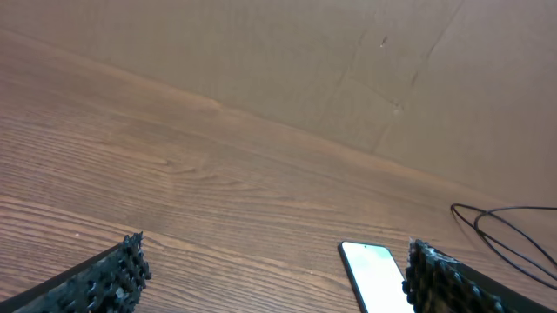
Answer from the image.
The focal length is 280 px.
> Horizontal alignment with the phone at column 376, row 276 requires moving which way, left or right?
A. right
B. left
A
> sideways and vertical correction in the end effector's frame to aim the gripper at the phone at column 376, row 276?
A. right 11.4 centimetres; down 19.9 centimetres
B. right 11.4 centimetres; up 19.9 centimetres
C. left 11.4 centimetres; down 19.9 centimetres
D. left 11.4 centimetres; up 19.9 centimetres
A
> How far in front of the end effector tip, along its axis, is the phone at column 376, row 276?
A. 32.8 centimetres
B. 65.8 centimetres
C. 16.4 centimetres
C
